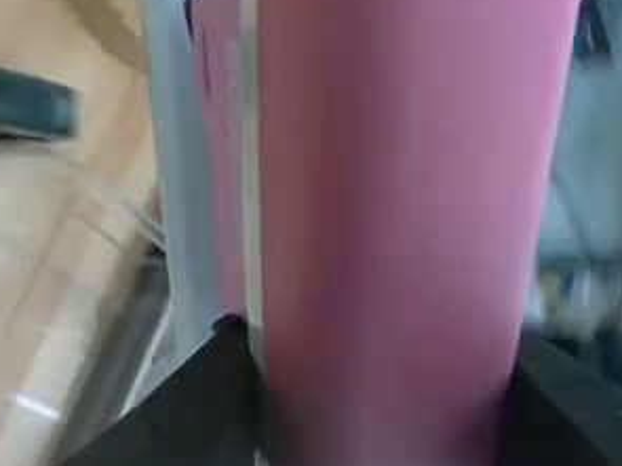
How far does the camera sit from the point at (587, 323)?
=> approx. 116.4 inches
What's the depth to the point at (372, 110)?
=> approx. 2.5 inches
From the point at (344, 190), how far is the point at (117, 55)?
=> approx. 16.2 inches
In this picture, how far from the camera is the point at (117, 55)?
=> approx. 17.4 inches
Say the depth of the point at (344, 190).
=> approx. 2.6 inches
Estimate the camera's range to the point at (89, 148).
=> approx. 16.8 inches
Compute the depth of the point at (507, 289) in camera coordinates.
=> approx. 2.9 inches
